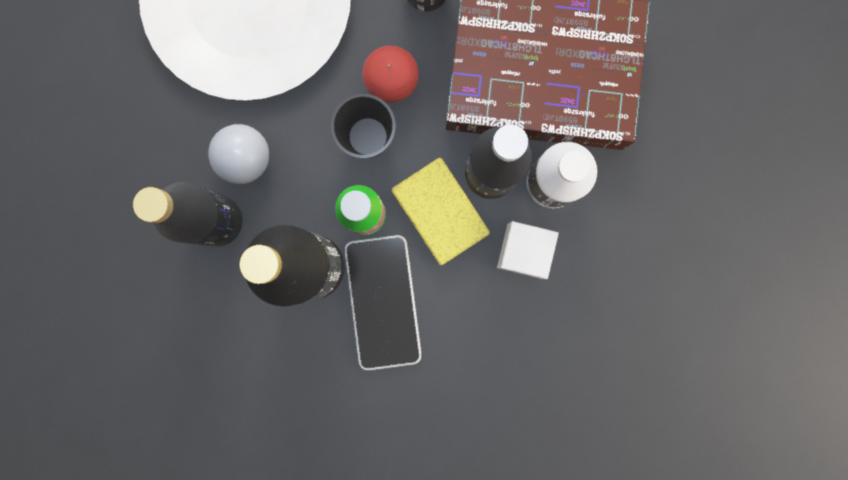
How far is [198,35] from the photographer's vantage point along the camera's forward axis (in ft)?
3.174

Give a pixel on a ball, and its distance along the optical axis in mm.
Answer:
(238, 154), 900 mm

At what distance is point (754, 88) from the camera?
966 millimetres

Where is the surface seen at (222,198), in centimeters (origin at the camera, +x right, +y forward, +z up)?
(-21.8, 90.0, 4.5)

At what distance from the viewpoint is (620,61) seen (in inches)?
35.73

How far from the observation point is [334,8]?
3.138 feet

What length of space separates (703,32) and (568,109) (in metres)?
0.206

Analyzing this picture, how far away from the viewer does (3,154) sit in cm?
96.8

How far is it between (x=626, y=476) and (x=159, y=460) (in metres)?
0.535

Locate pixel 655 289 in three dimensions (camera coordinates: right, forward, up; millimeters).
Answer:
(267, 958, -57)

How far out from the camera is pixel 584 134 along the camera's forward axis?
90.5 cm

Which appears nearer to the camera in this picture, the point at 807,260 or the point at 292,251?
the point at 292,251

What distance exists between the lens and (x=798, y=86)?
3.170 feet

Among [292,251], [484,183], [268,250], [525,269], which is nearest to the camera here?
[268,250]

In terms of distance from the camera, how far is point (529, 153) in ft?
2.682

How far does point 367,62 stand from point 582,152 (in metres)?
0.260

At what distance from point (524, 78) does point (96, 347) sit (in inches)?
22.62

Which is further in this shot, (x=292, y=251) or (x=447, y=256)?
(x=447, y=256)
